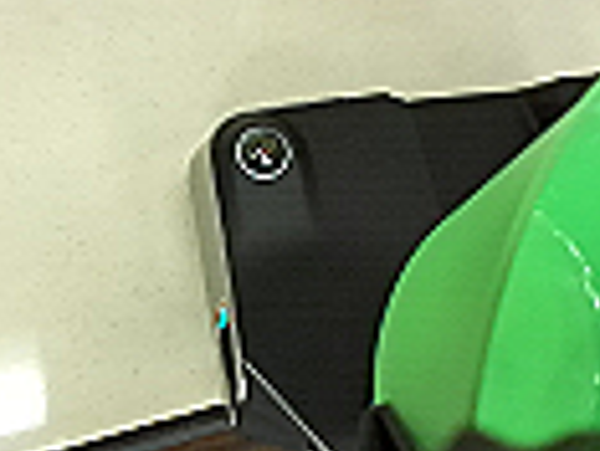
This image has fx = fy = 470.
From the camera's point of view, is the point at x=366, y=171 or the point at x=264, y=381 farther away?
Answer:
The point at x=366, y=171
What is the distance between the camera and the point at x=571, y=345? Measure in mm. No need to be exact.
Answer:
About 178 mm
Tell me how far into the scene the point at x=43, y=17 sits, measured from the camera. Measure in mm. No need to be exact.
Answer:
About 789 mm
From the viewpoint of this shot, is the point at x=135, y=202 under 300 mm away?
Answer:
No
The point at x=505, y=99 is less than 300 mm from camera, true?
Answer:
No
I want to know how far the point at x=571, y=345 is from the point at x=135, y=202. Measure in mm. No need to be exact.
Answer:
About 676 mm
